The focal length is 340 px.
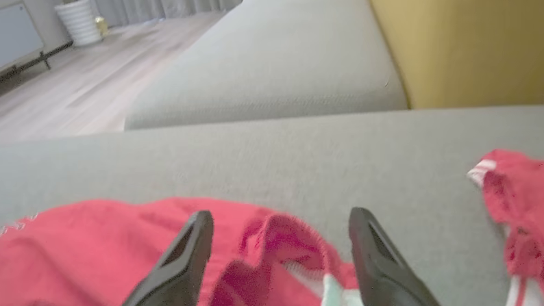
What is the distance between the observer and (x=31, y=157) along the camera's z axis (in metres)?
0.48

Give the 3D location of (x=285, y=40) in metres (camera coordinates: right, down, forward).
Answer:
(0.031, -0.255, 0.800)

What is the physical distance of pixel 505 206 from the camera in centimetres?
22.9

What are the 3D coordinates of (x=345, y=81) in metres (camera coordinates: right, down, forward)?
(0.131, -0.125, 0.616)

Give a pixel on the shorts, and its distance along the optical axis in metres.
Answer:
(77, 254), 0.207 metres

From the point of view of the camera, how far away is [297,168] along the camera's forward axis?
13.16 inches

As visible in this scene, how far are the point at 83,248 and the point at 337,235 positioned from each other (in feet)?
0.58

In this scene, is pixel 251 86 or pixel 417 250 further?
pixel 251 86

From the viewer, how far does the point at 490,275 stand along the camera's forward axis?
0.666 feet

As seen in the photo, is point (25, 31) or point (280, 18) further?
point (25, 31)

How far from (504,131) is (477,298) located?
0.23 meters

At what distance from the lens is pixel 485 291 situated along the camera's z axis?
0.640 ft

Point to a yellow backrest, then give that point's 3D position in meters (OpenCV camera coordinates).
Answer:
(522, 8), at (0.316, -0.182, 0.434)

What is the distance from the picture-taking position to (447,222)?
0.24 m

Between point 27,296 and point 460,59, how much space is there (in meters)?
0.56

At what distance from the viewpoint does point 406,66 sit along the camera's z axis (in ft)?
2.19

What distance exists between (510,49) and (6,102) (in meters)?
2.62

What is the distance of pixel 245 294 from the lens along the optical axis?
0.609ft

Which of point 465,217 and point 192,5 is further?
point 192,5
